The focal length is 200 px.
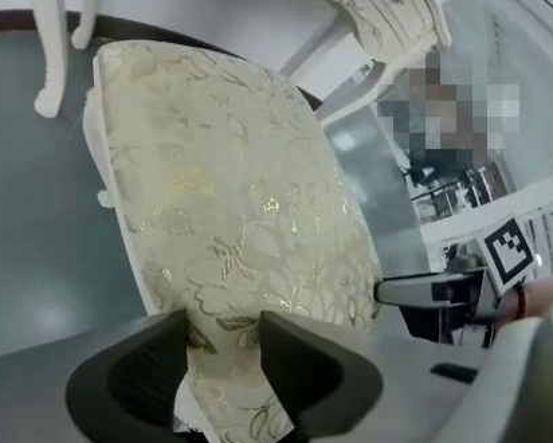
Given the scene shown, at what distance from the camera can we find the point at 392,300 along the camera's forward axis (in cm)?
19.7

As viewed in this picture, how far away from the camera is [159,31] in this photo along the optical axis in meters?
0.562

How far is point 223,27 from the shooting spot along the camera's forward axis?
2.166 ft

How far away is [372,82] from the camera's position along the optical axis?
2.013 feet

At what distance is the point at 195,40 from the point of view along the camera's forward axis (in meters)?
0.667

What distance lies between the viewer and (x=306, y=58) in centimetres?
80.7

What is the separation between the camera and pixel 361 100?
66.9 cm

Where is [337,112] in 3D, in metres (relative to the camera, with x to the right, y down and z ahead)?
(0.256, -0.426, 0.754)

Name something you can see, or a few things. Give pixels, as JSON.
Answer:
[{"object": "cushion", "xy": [228, 180]}, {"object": "curved white table leg", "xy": [53, 20]}]

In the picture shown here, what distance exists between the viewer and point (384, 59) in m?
0.505
